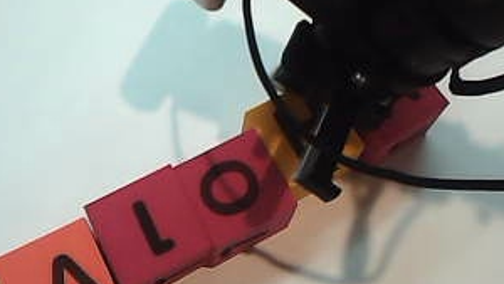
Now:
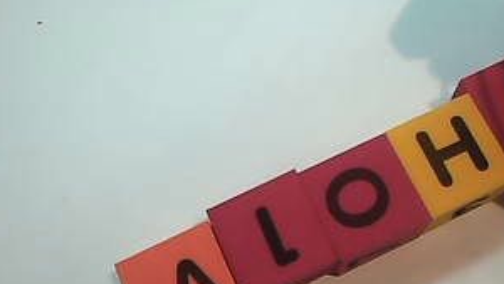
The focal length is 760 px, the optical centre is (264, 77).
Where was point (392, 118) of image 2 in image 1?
[202, 146]
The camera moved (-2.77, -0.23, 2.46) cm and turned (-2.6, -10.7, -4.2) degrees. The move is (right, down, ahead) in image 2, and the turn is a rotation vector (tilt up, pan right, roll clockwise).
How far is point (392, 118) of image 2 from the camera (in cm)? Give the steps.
In image 1: (202, 146)
Lens distortion: small
With the camera's turn undone = (202, 146) rotated by (2.6, 10.7, 4.2) degrees = (341, 112)
Parallax in x = 341 - 392 = -51 px
Pixels from centre = 341 - 264 = 77 px
Depth = (focal length * move right - pixels from centre * move ahead) / parallax = (760 * (-2.77) - 77 * 2.46) / (-51) = (-2105.2 - 189.42) / (-51) = -2294.62 / (-51) = 45.0 cm
